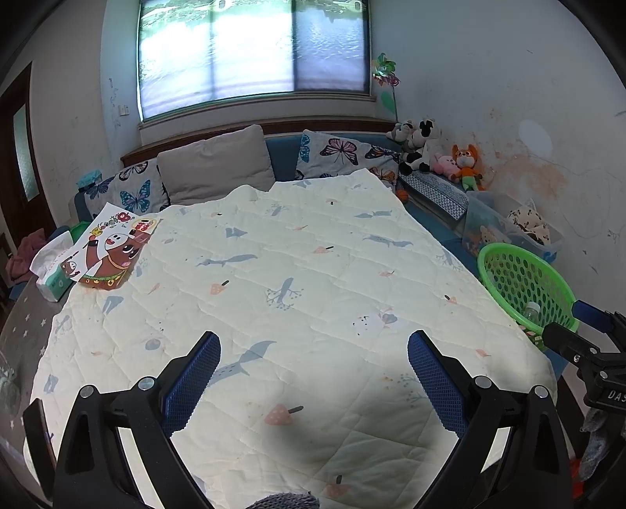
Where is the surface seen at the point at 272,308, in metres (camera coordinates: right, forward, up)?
(-0.052, 0.305, -0.054)

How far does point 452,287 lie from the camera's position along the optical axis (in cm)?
32.3

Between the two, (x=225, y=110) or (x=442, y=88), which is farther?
(x=225, y=110)

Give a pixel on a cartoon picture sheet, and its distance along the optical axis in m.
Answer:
[114, 255], 0.385 m

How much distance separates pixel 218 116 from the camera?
60.46 inches

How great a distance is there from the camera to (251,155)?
1.095m

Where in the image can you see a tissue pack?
(53, 274)

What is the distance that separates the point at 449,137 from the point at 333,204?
1129 mm

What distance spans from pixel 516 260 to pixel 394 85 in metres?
1.408

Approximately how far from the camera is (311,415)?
0.645 ft

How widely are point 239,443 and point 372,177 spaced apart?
0.658m

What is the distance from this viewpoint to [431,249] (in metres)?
0.401

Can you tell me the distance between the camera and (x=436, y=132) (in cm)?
111.0

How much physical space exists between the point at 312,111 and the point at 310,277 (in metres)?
1.873

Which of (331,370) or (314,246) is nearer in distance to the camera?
(331,370)

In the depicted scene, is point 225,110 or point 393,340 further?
point 225,110

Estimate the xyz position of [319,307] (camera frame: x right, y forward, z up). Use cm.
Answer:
(1.0, 30.5, -5.2)

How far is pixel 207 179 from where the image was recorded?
1069 millimetres

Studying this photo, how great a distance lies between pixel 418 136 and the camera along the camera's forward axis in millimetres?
1173
